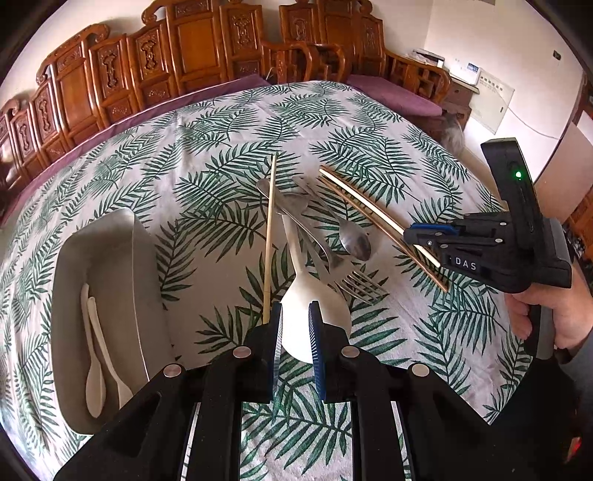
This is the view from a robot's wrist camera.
1. How far does point x=288, y=66 lie from the point of view of this shot?
68.9 cm
2. Which one's nearer, point x=198, y=109 or point x=395, y=277?
Point x=395, y=277
3. What's the depth to point x=297, y=325?
15.3 cm
4. What's the distance to point x=414, y=332 from the camera position?
18.3 cm
5. In three-dimensional space, how far apart are point x=395, y=277 and point x=297, y=325?
11.9 cm
6. how far point x=105, y=215 from point x=244, y=122
31.5 cm
